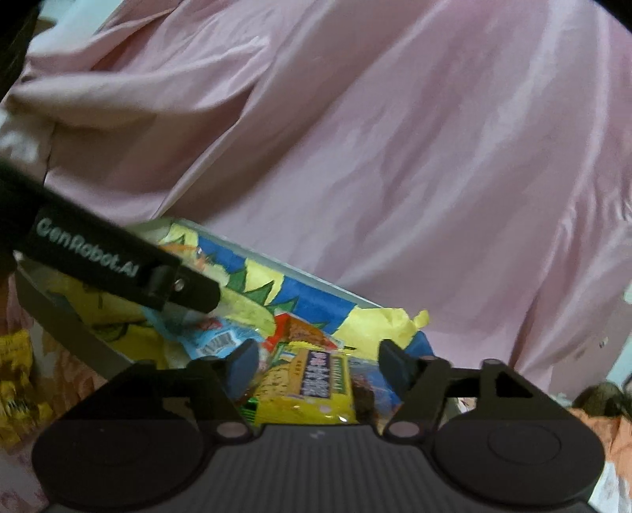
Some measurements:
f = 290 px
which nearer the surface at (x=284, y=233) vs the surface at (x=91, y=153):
The surface at (x=91, y=153)
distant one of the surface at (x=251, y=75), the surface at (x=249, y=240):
The surface at (x=249, y=240)
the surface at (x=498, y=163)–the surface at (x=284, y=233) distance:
30.2 cm
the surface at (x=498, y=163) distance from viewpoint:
30.4 cm
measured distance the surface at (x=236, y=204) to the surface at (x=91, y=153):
21.7 cm
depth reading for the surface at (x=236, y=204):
39.4 cm
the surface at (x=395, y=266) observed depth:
37.3 cm
